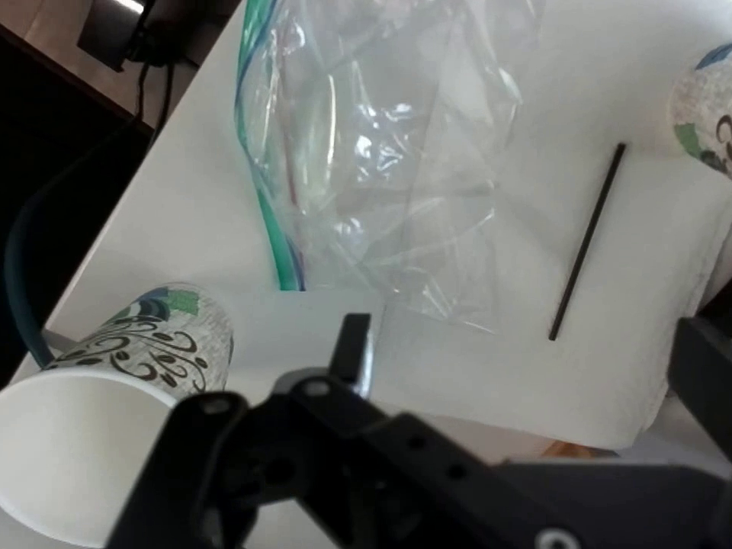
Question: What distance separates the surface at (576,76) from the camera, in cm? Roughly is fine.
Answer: Estimated at 28 centimetres.

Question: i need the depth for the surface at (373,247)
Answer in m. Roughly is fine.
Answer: About 0.32 metres from the camera.

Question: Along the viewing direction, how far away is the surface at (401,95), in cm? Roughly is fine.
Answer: Looks like 28 centimetres.

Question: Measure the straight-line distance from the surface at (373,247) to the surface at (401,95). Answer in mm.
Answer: 83 millimetres

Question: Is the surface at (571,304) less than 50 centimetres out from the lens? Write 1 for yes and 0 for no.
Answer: 1

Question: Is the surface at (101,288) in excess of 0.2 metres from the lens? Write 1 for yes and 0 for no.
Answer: 1

